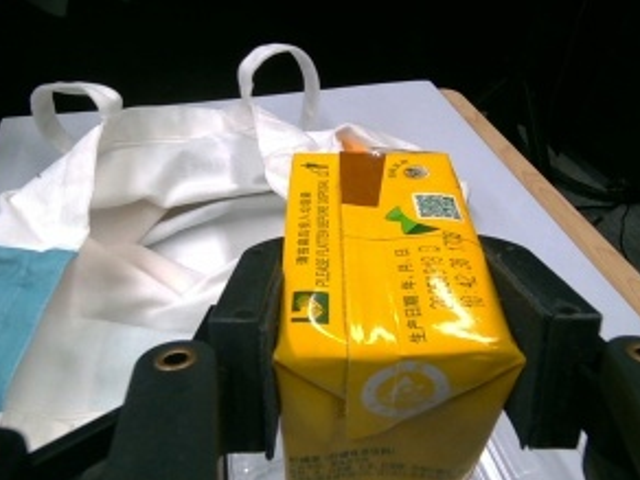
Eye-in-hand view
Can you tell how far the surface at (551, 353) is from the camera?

0.064 meters

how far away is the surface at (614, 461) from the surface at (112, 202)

0.363 meters

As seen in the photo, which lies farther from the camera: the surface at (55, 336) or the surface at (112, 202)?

the surface at (112, 202)

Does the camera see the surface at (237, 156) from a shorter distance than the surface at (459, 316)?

no

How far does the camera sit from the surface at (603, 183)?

1.540 meters

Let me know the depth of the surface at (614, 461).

0.059 meters

